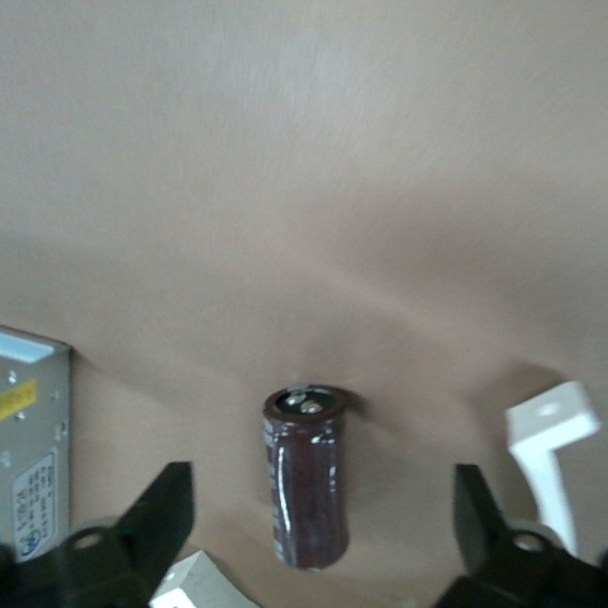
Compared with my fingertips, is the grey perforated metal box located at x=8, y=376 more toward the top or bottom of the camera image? The grey perforated metal box located at x=8, y=376 is nearer the top of the camera image than the fingertips.
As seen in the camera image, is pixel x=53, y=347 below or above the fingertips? In the camera image, pixel x=53, y=347 is above the fingertips.
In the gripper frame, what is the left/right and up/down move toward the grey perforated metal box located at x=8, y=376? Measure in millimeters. Shift 115 millimeters to the left and 37 millimeters up.
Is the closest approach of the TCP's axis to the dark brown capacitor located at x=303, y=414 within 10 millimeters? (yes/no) No.
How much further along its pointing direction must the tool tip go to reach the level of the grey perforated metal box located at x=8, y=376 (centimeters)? Approximately 1.5 centimeters.
